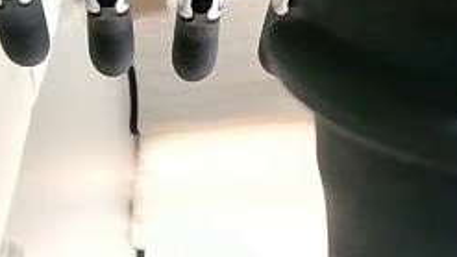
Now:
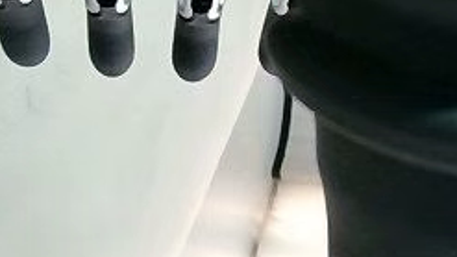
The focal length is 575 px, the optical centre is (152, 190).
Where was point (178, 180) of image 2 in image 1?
out of view
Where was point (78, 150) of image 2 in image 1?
out of view
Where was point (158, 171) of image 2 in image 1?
out of view
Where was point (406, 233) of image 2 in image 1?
on the gripper
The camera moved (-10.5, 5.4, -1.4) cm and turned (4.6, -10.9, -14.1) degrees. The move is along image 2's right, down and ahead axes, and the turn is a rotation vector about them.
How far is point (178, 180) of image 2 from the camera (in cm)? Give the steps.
In image 1: out of view, so can't triangulate
Depth ≈ 51.9 cm
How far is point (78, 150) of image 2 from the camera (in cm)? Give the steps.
In image 1: out of view, so can't triangulate
Depth ≈ 36.4 cm
